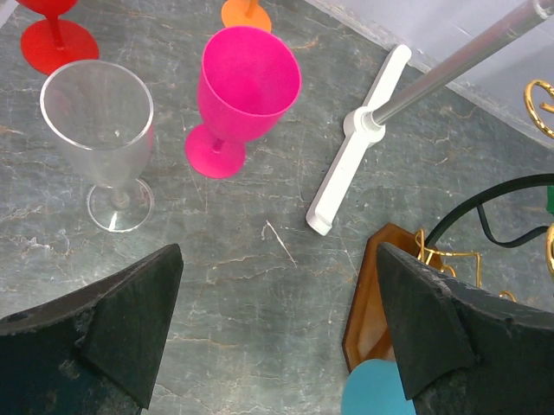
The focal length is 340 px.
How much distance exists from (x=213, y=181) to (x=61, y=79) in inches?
9.35

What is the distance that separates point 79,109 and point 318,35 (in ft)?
1.404

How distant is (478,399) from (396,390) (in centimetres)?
19.8

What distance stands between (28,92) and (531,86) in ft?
1.543

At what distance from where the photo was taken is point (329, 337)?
415 mm

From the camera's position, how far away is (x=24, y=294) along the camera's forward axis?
12.31 inches

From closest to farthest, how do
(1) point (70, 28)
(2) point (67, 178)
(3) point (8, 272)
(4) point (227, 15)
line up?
1. (3) point (8, 272)
2. (2) point (67, 178)
3. (1) point (70, 28)
4. (4) point (227, 15)

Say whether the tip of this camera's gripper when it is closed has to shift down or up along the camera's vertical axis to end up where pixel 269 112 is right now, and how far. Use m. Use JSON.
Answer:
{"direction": "up", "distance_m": 0.110}

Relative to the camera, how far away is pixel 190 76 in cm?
42.8

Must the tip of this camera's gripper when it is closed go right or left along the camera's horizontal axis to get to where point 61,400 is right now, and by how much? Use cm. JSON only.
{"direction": "left", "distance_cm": 4.5}

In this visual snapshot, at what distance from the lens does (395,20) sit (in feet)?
1.746

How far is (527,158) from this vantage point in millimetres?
658

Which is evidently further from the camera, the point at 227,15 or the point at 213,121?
the point at 227,15

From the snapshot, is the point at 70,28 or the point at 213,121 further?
the point at 70,28

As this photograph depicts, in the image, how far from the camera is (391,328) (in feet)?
0.420

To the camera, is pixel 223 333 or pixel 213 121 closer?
pixel 213 121

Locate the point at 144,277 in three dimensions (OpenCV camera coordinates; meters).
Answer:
(-0.045, 0.023, 0.111)

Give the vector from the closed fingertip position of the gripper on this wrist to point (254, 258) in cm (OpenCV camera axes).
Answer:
(-3.0, 4.2, 25.5)

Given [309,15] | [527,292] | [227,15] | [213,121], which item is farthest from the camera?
[527,292]

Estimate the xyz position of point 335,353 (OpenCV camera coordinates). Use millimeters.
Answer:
(65, 180, 413)

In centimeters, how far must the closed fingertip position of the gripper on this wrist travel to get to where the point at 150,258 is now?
5.2

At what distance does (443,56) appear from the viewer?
566 millimetres

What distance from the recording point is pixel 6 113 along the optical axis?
0.342 m

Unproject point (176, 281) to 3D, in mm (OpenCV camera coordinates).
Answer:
(-45, 31, 142)

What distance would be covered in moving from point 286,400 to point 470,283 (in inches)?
13.32

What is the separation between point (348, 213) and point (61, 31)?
411 mm

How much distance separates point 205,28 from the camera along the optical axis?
1.490 ft
